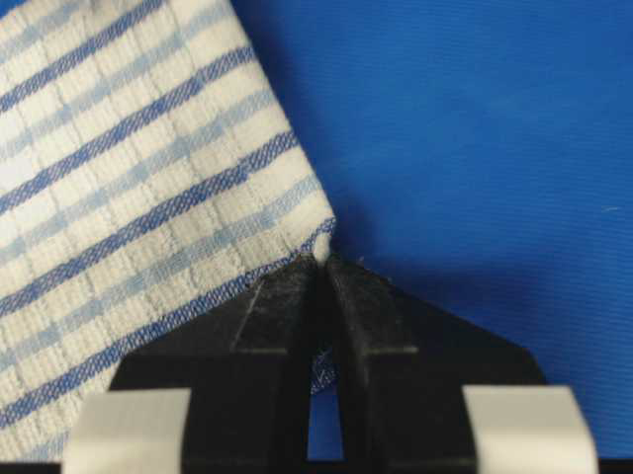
Could you check which is nearer to the camera, the spot at (430, 354) or the spot at (485, 221)?

The spot at (430, 354).

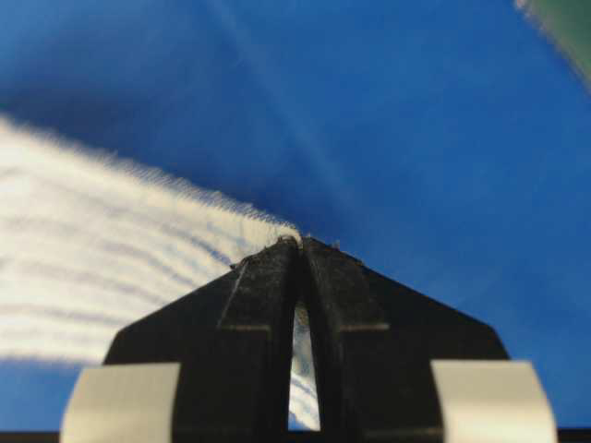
Could you check which is nearer to the camera, the spot at (256, 280) or the spot at (203, 148)?

The spot at (256, 280).

